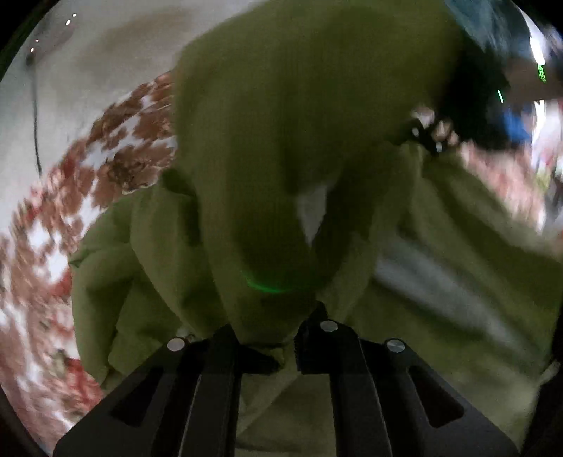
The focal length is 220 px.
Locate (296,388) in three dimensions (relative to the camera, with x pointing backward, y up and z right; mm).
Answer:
(-141, -127, 9)

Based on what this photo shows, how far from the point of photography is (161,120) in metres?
0.436

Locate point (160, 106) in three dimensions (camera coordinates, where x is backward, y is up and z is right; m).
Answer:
(-0.451, 0.349, -0.346)

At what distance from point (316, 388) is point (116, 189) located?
0.463 metres

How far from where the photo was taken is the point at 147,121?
42.7 cm

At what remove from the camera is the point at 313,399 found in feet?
0.463

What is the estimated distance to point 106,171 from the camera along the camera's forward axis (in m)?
0.354

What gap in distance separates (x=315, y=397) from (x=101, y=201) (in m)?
0.471

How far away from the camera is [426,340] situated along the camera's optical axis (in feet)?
0.539

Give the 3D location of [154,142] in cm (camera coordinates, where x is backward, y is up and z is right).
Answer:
(-40.6, 21.0, -30.6)

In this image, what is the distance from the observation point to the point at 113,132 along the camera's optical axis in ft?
1.298

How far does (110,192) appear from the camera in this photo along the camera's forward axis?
32.8 cm

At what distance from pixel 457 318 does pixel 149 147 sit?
622 mm

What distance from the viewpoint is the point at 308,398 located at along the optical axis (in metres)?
0.141

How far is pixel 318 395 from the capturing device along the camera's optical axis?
142mm
